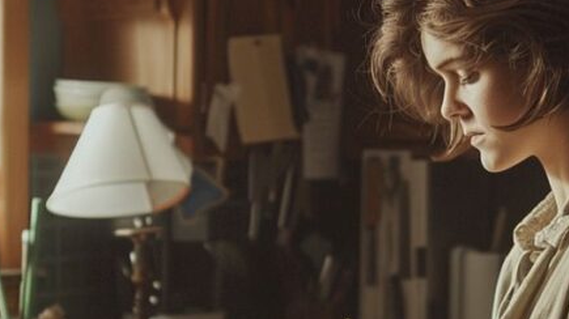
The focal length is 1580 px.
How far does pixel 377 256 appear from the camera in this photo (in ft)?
10.8

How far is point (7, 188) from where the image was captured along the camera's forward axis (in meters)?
2.77

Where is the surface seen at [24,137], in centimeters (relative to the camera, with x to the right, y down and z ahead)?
(-45, -4, 279)

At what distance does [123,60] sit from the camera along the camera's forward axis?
115 inches

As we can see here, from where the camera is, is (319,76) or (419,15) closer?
(419,15)

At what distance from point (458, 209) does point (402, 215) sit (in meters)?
0.18

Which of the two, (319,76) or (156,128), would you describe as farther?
(319,76)

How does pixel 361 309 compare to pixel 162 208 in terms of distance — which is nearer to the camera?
pixel 162 208

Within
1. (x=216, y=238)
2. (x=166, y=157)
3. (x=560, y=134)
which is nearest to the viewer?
(x=560, y=134)

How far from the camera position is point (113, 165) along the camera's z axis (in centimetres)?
260

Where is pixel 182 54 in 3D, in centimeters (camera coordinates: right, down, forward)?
(-18, -19, 287)

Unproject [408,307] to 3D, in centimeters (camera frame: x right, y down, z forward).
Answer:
(26, 31, 327)

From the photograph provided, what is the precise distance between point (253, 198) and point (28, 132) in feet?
1.87

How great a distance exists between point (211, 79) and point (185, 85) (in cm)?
8

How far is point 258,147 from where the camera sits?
10.5ft

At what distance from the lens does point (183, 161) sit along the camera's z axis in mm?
2695

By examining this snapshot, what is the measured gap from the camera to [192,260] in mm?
3097

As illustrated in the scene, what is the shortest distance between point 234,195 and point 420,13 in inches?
68.5

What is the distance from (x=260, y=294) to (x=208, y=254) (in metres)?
0.15

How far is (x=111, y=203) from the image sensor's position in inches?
104

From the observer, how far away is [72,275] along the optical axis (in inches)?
115

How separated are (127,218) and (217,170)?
0.64ft

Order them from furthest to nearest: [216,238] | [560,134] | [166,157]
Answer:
[216,238]
[166,157]
[560,134]
